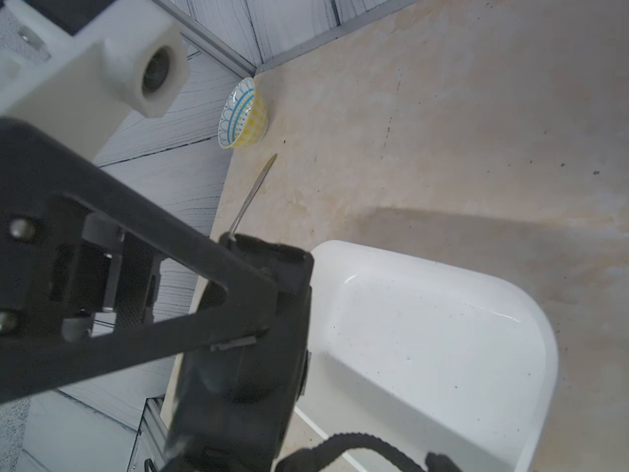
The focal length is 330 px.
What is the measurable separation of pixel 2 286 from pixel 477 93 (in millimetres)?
378

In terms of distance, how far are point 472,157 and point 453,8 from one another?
17.4cm

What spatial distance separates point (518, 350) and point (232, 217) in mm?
518

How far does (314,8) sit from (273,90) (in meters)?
0.146

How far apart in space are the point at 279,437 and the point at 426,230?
0.282 metres

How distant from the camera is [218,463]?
0.087m

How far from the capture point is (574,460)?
211 mm

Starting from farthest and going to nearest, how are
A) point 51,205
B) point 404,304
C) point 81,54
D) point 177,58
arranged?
point 404,304
point 177,58
point 81,54
point 51,205

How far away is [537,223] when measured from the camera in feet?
0.883

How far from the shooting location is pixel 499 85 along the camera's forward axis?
327 mm

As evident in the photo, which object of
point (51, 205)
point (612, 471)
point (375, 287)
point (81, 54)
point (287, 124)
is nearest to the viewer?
point (51, 205)

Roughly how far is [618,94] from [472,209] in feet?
0.390

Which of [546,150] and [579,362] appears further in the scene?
[546,150]

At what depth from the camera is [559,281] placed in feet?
0.813

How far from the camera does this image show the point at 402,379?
0.313 meters

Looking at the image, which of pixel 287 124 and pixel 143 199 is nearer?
pixel 143 199

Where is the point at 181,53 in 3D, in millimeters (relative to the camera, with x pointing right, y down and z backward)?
(-53, -67, -139)

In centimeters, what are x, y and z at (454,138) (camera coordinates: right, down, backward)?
(13.9, -8.9, -34.5)

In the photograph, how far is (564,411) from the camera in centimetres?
22.3

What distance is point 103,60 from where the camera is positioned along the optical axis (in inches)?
4.62

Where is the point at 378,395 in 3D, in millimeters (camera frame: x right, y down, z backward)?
(64, 150, -320)

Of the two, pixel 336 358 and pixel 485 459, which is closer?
pixel 485 459

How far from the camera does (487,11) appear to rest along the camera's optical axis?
1.176 feet
